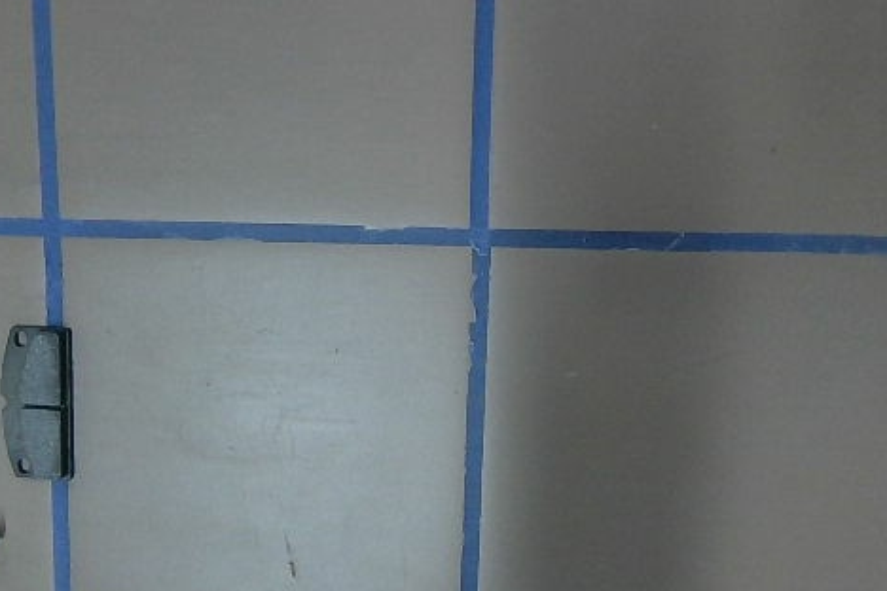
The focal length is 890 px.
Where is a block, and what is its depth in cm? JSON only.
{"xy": [36, 404], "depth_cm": 49.7}
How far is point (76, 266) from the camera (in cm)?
49.0
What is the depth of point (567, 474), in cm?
49.4
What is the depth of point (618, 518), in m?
0.499
